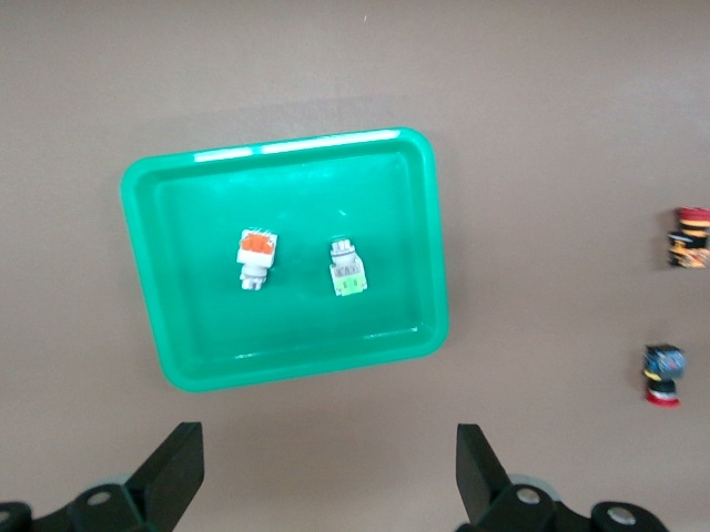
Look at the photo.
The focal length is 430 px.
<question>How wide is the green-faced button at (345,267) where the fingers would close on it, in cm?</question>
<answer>3.7 centimetres.</answer>
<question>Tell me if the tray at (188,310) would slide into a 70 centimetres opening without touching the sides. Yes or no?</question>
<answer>Yes.</answer>
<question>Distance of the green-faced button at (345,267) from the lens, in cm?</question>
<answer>48.0 centimetres.</answer>
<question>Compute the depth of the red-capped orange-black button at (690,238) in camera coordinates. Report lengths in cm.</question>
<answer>53.0 centimetres.</answer>
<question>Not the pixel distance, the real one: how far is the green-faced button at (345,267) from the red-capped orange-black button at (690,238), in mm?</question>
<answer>432 millimetres.</answer>
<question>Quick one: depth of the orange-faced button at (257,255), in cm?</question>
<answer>46.4 centimetres.</answer>
